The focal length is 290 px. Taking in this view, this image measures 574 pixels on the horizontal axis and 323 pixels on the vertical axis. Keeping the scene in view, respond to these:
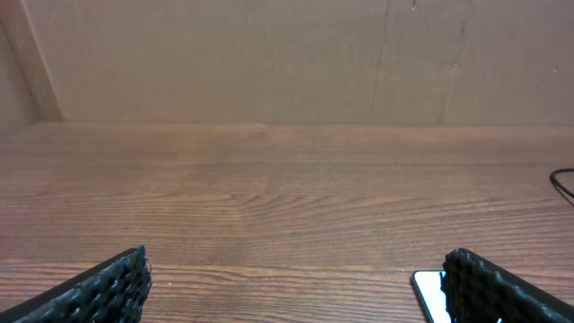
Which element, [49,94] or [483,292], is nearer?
[483,292]

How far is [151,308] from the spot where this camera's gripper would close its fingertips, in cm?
23.0

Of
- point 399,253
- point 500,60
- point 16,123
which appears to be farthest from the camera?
point 16,123

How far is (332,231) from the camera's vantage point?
346mm

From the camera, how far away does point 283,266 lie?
30.1 cm

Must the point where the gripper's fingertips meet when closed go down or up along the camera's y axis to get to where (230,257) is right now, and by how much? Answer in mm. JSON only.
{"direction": "down", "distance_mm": 68}

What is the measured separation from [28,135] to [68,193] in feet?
0.924

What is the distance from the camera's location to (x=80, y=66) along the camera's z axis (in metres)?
0.581

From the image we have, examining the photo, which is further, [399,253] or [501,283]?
[399,253]

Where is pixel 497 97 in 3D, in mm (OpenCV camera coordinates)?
(429, -132, 591)

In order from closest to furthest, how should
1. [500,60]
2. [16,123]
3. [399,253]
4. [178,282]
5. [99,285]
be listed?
[99,285] < [178,282] < [399,253] < [500,60] < [16,123]

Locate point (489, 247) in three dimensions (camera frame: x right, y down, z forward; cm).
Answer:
(22.5, 9.5, 32.3)

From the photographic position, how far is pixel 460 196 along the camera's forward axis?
1.319 ft

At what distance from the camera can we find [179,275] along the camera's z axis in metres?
0.291

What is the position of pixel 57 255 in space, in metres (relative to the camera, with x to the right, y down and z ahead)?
(-0.251, 0.102, 0.314)

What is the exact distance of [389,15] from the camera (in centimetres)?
52.7

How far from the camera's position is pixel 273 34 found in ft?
1.791

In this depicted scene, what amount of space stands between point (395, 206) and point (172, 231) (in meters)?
0.283

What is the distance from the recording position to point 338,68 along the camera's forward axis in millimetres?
572

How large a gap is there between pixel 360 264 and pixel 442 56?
458mm

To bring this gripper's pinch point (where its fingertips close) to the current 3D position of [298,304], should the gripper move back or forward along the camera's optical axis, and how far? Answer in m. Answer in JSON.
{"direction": "forward", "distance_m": 0.170}

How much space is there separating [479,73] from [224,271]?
593mm

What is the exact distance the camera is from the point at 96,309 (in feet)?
0.222

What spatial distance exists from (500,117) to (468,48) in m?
0.170

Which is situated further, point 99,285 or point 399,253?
point 399,253

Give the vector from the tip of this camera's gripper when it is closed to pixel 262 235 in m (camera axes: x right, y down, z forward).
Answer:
(-0.029, 0.052, 0.245)

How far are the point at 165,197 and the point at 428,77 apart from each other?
52.8 cm
